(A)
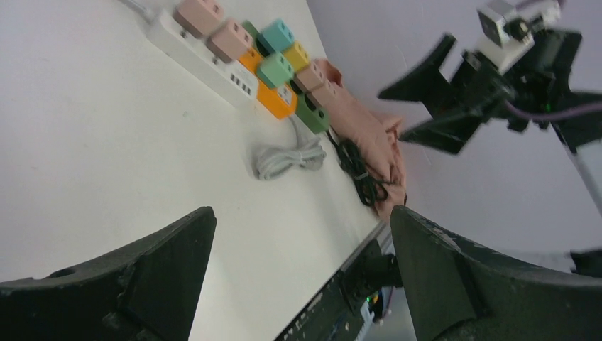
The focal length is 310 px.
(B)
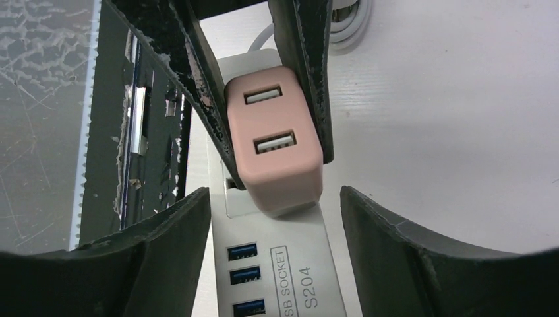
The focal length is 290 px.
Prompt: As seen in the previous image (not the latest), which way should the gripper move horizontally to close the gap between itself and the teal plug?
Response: left

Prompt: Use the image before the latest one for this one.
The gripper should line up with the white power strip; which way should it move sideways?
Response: left

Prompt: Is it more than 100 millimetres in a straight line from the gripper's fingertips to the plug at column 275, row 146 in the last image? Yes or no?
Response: no

